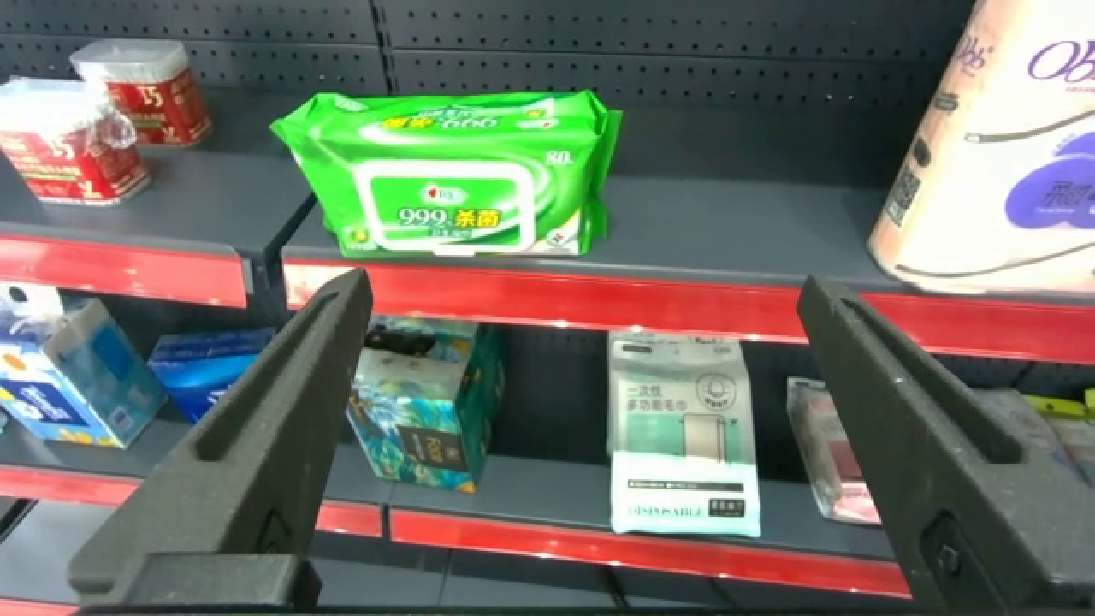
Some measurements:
### Determine the length of the green wipes pack at (454, 177). No need to be exact.
Approximately 8 inches.

### Next: the teal box at (428, 379) or the green wipes pack at (454, 177), which is closer to the camera?
It looks like the green wipes pack is nearer.

### Quick one: is the green wipes pack at (454, 177) under 5.5 inches wide? Reply YES or NO.
YES.

